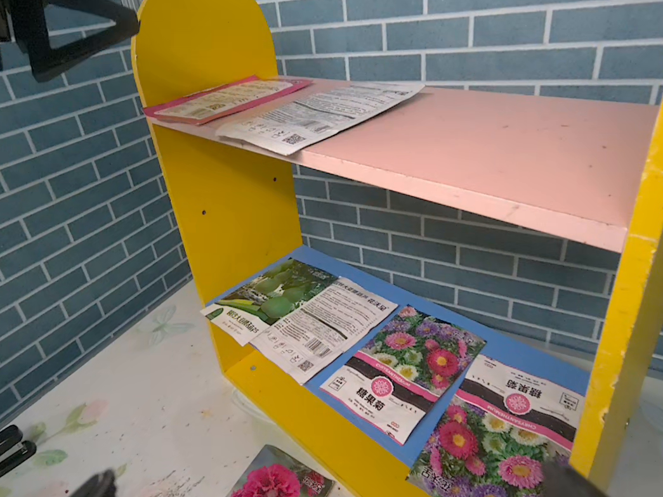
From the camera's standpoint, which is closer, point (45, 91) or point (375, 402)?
point (375, 402)

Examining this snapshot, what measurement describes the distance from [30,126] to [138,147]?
8.18 inches

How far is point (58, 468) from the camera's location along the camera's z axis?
1.958 feet

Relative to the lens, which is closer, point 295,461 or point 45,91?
point 295,461

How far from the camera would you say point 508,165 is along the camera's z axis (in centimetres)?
27.6

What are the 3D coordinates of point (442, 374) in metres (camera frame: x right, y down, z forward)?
(0.124, 0.132, 0.487)

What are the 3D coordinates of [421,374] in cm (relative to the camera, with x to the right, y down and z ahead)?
(10.1, 13.2, 48.9)

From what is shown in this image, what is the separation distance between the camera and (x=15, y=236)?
2.313 feet

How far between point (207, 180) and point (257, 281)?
6.74 inches

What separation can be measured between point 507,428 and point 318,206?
532 mm

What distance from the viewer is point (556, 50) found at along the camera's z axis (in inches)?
21.44

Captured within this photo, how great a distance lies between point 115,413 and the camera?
66.7cm

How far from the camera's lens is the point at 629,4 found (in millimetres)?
487

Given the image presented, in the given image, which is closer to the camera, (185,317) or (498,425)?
(498,425)

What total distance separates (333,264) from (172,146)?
294 mm

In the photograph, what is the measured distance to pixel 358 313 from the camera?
57.9 cm

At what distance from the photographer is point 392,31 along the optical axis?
63.9 centimetres

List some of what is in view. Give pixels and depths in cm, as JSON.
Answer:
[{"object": "aster packet", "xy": [403, 373], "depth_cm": 49.2}, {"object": "shelf", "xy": [204, 38], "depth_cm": 53.0}]
